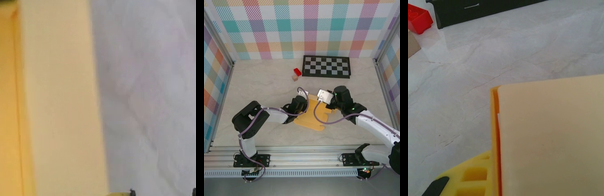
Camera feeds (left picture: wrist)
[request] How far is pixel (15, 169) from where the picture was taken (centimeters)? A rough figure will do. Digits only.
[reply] 25
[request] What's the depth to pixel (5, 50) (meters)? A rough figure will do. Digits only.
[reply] 0.26
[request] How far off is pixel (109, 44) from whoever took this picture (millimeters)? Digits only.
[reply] 306
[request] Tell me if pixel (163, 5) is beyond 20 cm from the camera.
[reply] Yep
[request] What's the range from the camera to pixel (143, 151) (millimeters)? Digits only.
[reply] 299
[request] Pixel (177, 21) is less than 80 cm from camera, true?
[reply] Yep
